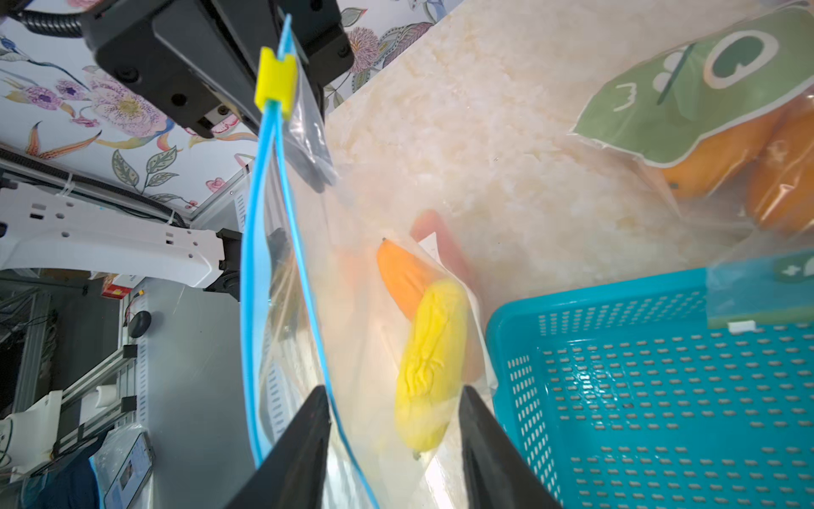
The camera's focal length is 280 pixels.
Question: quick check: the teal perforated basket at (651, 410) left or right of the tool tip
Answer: Right for the teal perforated basket at (651, 410).

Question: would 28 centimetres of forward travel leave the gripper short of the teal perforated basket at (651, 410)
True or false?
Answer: false

